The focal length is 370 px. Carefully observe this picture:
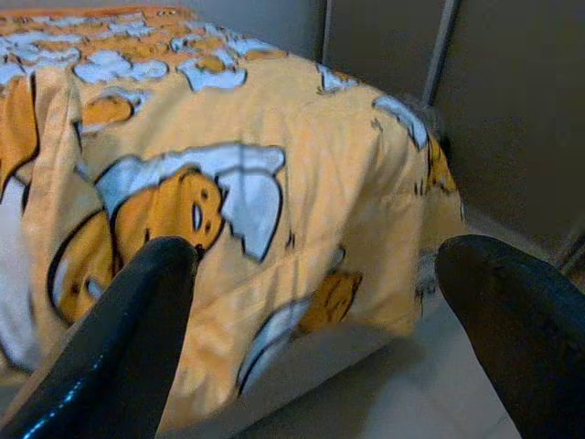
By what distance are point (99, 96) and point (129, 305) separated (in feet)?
2.059

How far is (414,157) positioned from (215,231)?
0.328 metres

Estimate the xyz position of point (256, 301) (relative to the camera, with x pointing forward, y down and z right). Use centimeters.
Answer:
(41.8, 9.4, -4.0)

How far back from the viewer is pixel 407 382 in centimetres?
86.3

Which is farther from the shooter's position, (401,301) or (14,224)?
(401,301)

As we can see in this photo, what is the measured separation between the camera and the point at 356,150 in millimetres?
516

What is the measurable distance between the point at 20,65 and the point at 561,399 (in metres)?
0.963

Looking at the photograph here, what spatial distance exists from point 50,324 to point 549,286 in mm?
370

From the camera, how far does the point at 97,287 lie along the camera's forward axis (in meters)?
0.345

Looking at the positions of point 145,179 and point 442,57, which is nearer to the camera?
point 145,179

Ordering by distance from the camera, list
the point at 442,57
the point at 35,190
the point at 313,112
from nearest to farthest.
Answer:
the point at 35,190 < the point at 313,112 < the point at 442,57

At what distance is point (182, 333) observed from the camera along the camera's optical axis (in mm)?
93

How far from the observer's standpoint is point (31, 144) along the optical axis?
0.380 meters

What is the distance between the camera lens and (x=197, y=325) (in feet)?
1.301

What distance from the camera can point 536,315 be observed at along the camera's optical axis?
2.64 inches

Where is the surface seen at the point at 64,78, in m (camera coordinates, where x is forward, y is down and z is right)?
(0.396, -0.148, -0.243)

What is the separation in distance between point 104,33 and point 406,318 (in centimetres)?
104.1

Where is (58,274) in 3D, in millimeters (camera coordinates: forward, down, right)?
(327, 51, -205)

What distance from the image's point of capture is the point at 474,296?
86mm

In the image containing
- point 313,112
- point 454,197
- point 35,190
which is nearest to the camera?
point 35,190

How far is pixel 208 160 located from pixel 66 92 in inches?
6.40

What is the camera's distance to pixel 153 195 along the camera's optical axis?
16.58 inches

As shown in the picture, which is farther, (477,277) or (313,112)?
(313,112)
